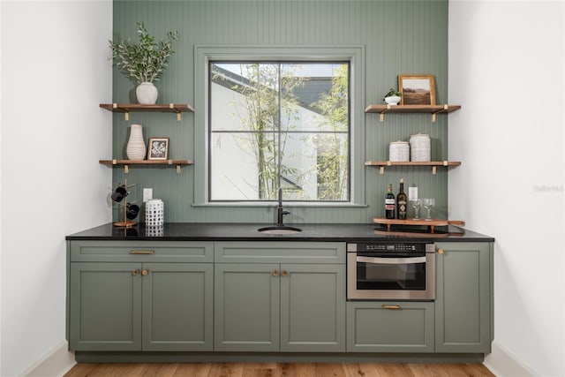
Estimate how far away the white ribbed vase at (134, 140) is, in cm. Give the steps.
Opposite edges: (136, 124), (136, 160)
True size ≈ 30.9 cm
Size in the image = 160 - 124 = 36 px
Focal length ≈ 370 px
Distance from the camera = focal length · true size / size in the image = 370 · 30.9 / 36 = 317.6 cm
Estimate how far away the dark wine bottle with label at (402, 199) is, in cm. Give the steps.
Opposite edges: (402, 178), (402, 219)
True size ≈ 34.2 cm
Size in the image = 219 - 178 = 41 px
Distance from the camera = focal length · true size / size in the image = 370 · 34.2 / 41 = 308.6 cm
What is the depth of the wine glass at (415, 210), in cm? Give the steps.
Opposite edges: (414, 199), (418, 219)
True size ≈ 17.1 cm
Size in the image = √((418 - 414)² + (219 - 199)²) = 20 px
Distance from the camera = focal length · true size / size in the image = 370 · 17.1 / 20 = 316.4 cm
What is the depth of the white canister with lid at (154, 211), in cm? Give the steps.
Opposite edges: (154, 198), (154, 227)
True size ≈ 23.2 cm
Size in the image = 227 - 198 = 29 px
Distance from the camera = focal length · true size / size in the image = 370 · 23.2 / 29 = 296.0 cm
